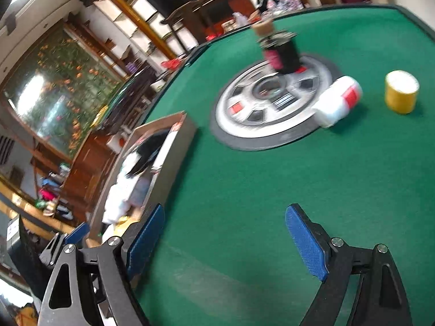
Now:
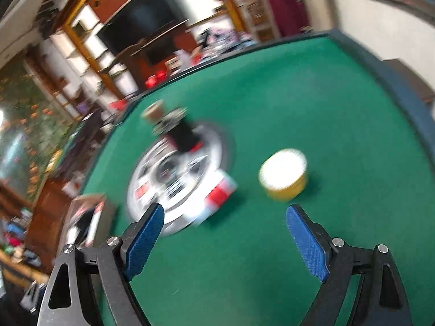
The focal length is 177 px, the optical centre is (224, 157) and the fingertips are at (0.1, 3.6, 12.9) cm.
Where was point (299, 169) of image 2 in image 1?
[414, 87]
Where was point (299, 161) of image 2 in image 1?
[412, 79]
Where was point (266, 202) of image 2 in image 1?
[387, 113]
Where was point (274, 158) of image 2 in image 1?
[392, 74]
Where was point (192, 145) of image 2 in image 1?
[296, 68]
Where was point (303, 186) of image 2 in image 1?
[413, 104]
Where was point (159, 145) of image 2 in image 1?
[251, 71]
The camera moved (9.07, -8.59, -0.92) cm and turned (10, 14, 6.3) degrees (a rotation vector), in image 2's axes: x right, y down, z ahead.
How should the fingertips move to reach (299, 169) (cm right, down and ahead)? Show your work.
In image 1: (414, 87)
Lens distortion: too large to triangulate
Depth by eye ≈ 15.3 cm
Right of the camera ≈ 7.0 cm
Down from the camera ≈ 1.1 cm
Offset = (right, down, depth) − fingertips = (7.0, 1.1, 15.3) − (0.1, 3.6, 12.9) = (6.9, -2.5, 2.4) cm
Between the fingers? no
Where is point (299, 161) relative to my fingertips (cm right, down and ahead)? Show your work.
In image 1: (412, 79)
Lens distortion: too large to triangulate
Depth by eye ≈ 15.8 cm
Right of the camera ≈ 7.1 cm
Down from the camera ≈ 0.3 cm
Offset = (right, down, depth) − fingertips = (7.1, 0.3, 15.8) − (0.1, 3.6, 12.9) = (7.0, -3.3, 2.9) cm
Between the fingers? no
